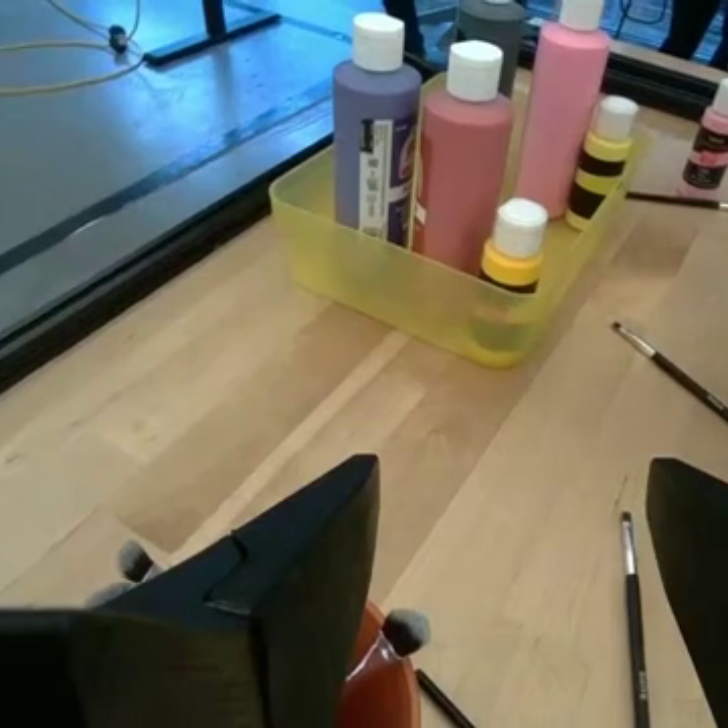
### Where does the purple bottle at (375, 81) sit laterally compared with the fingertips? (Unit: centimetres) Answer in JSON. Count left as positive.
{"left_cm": 5}

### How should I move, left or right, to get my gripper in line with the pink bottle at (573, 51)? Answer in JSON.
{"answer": "right"}

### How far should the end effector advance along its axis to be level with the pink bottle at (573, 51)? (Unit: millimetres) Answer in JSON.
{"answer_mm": 390}

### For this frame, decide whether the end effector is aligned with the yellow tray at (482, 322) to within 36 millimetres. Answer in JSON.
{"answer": false}

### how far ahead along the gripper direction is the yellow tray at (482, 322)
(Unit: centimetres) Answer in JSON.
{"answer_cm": 27}

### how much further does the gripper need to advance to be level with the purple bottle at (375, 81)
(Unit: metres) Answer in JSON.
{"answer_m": 0.29}

